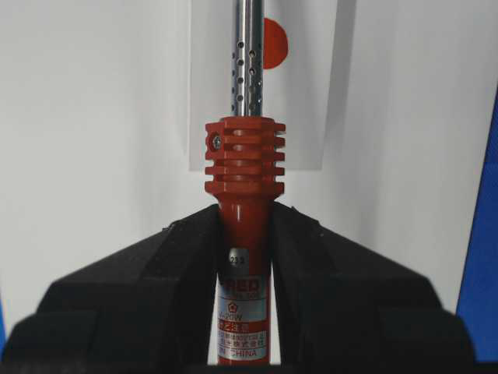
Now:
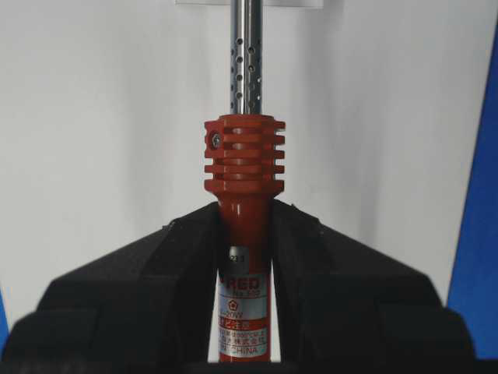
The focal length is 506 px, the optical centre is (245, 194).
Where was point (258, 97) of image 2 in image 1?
moved
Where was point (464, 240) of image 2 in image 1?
hidden
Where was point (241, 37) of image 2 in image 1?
moved
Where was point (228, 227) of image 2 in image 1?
moved
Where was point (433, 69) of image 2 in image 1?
[423, 206]
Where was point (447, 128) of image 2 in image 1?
[436, 256]
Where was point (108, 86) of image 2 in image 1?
[124, 224]
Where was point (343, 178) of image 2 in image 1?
hidden
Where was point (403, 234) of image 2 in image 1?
hidden
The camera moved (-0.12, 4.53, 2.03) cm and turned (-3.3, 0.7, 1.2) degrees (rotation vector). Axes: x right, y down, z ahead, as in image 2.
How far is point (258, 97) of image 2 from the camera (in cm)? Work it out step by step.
In image 1: it moved, so can't triangulate
Depth ≈ 15.3 cm
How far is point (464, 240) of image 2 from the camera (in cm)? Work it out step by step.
In image 1: hidden, so can't triangulate
Depth ≈ 26.6 cm
